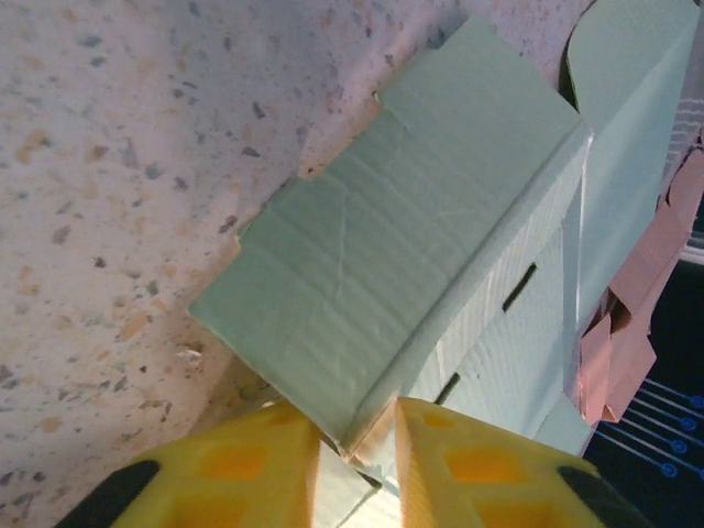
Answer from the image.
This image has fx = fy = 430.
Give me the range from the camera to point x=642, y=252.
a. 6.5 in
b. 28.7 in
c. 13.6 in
c
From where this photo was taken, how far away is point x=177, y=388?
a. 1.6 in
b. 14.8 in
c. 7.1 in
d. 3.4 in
d
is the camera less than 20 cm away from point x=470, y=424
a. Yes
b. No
a
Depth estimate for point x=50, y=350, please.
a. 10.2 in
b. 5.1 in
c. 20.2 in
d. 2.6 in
d
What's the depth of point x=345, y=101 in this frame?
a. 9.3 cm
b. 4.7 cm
a
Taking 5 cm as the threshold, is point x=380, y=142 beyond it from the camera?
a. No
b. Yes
b
